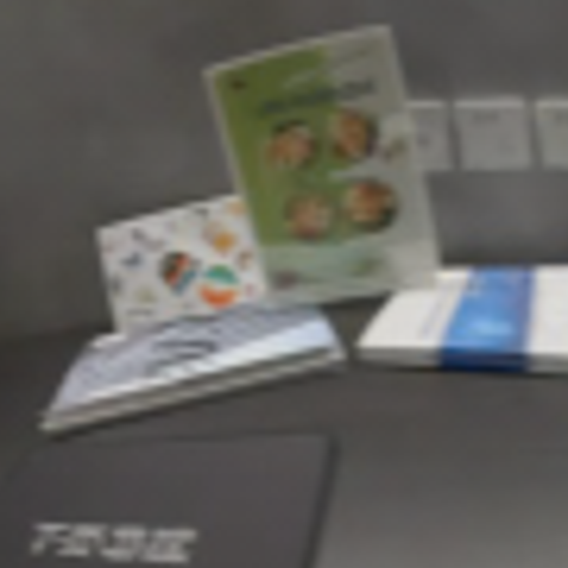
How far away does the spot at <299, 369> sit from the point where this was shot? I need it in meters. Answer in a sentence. It's about 0.517 m away.
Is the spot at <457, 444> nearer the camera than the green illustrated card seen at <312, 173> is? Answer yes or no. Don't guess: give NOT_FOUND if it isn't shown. yes
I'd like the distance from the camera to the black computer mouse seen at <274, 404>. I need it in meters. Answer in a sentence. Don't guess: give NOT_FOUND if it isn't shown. NOT_FOUND
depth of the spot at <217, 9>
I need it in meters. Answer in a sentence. Its depth is about 0.659 m.
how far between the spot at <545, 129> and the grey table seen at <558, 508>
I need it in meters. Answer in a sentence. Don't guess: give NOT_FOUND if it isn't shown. I'd say 0.500 m.
